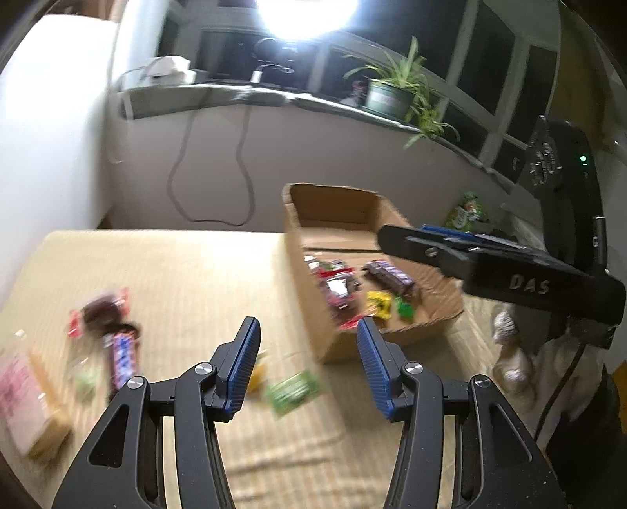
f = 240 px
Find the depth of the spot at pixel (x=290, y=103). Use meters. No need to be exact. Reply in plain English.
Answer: The z-distance from the camera to the spot at pixel (x=290, y=103) is 0.48 m.
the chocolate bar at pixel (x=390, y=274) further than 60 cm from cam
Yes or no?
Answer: no
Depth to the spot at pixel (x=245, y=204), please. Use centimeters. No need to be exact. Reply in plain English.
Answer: Along the camera's viewing axis, the spot at pixel (x=245, y=204) is 63 cm out.
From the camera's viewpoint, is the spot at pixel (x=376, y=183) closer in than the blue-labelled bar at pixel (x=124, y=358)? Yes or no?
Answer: no
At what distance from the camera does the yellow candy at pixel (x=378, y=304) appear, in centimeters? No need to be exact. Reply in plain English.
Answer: The yellow candy at pixel (x=378, y=304) appears at a camera distance of 26 cm.
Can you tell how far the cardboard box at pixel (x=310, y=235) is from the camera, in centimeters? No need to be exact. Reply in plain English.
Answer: The camera is separated from the cardboard box at pixel (x=310, y=235) by 36 cm.
